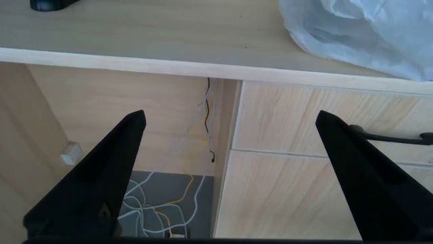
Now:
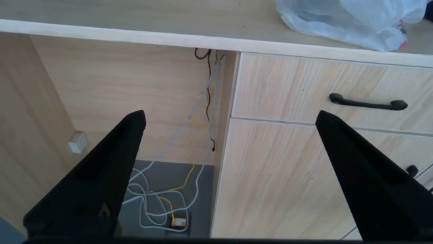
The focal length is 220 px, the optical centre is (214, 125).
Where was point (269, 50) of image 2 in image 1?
[277, 78]
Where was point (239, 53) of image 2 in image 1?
[240, 81]
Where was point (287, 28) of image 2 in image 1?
[299, 48]
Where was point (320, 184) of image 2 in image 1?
[330, 215]
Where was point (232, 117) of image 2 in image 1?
[232, 149]
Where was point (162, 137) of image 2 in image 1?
[160, 149]
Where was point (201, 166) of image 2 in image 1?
[201, 178]
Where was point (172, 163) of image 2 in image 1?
[171, 175]
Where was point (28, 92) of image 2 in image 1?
[15, 105]
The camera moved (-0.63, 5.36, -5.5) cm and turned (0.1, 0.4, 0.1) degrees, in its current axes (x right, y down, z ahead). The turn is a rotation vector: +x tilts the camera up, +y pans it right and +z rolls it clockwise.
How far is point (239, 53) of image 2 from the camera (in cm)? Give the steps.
Same point in image 1: (240, 81)
Lens distortion: small
With the camera's turn undone = (240, 81) rotated by (-0.1, -0.4, -0.1) degrees = (238, 81)
Shift in y = 81 − 53 = 28 px
Pixels from centre = 81 − 125 = -44 px
Depth = (focal length × move down − pixels from centre × move ahead) ÷ shift = (220 × 5.36 − (-44) × (-5.5)) ÷ 28 = (1179.2 − 242) ÷ 28 = 937.2 ÷ 28 = 33.5 cm
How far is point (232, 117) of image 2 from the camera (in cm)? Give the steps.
Same point in image 1: (232, 149)
Lens distortion: small
With the camera's turn undone = (232, 149) rotated by (-0.1, -0.4, -0.1) degrees = (231, 149)
Shift in y = 149 − 117 = 32 px
Pixels from centre = 149 − 125 = 24 px
Depth = (focal length × move down − pixels from centre × move ahead) ÷ shift = (220 × 5.36 − 24 × (-5.5)) ÷ 32 = (1179.2 − (-132)) ÷ 32 = 1311.2 ÷ 32 = 41.0 cm
